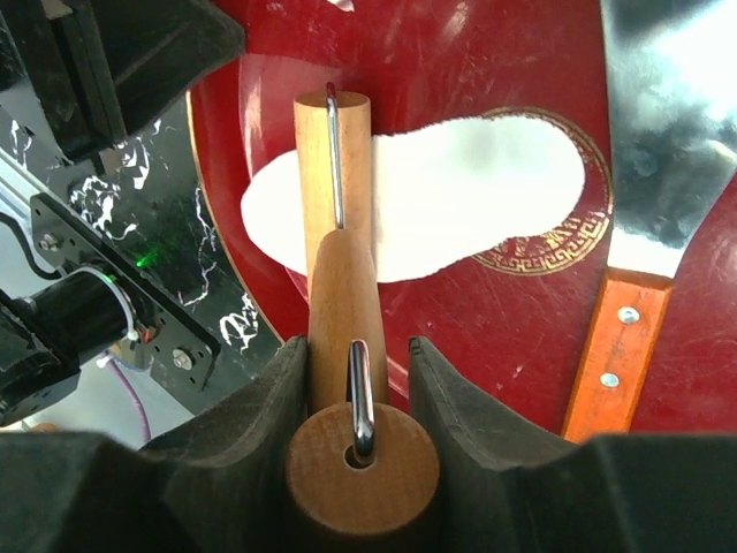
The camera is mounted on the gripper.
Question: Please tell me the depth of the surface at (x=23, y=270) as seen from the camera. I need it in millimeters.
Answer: approx. 474 millimeters

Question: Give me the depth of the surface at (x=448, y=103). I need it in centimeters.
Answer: approx. 19 centimeters

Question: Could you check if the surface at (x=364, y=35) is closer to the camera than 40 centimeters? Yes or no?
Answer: yes

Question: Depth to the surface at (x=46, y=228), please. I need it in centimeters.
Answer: approx. 41 centimeters

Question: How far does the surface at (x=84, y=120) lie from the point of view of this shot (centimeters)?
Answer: approx. 15 centimeters

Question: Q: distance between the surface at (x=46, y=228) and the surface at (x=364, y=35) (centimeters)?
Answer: approx. 34 centimeters

